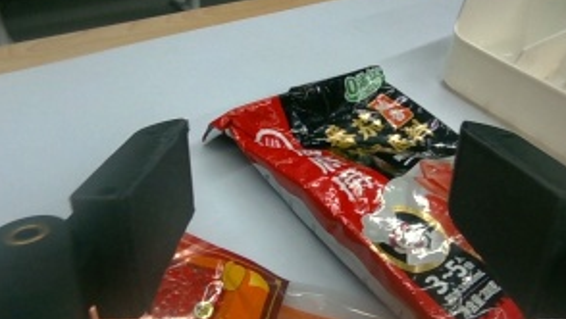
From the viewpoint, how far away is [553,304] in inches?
2.99

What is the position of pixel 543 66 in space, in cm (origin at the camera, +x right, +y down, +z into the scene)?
(24.2, -8.7, 38.0)

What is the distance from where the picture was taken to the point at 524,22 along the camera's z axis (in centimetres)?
41.8

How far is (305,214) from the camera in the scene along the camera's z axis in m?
0.227

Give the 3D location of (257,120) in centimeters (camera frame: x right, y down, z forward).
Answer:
(-1.6, -2.5, 26.7)

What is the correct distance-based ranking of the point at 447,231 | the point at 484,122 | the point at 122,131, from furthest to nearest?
the point at 484,122 → the point at 122,131 → the point at 447,231

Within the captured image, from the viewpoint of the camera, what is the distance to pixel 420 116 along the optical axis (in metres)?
0.299

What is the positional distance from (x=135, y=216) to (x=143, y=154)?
15mm

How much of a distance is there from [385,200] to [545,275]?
0.138 metres

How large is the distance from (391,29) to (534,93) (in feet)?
0.634

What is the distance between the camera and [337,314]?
0.659 feet

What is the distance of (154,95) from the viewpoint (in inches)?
12.36

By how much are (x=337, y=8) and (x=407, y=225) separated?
35.4 cm

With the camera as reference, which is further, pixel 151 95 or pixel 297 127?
pixel 151 95

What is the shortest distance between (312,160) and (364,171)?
0.029m

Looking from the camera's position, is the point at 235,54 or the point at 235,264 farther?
the point at 235,54

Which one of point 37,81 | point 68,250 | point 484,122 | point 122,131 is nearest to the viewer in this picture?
point 68,250

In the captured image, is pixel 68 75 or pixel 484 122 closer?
pixel 68 75

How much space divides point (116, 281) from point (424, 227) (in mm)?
162

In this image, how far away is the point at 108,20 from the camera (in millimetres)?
1783

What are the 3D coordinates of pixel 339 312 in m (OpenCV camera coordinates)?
(0.028, 0.075, 0.201)

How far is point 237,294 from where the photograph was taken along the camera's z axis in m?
0.190

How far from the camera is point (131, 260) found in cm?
7.2
